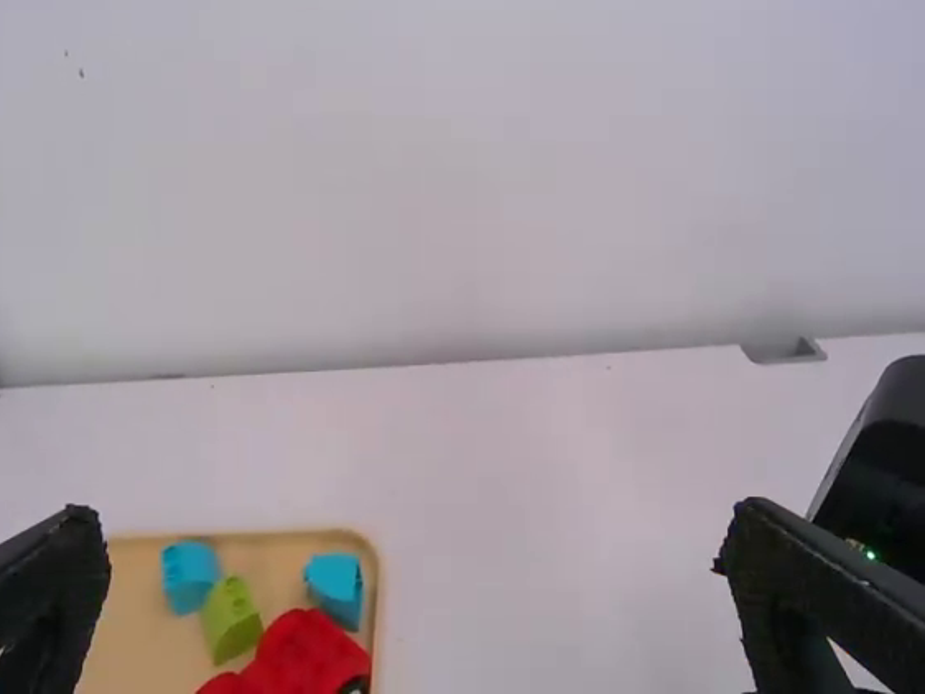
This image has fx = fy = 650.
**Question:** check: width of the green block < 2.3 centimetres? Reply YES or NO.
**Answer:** NO

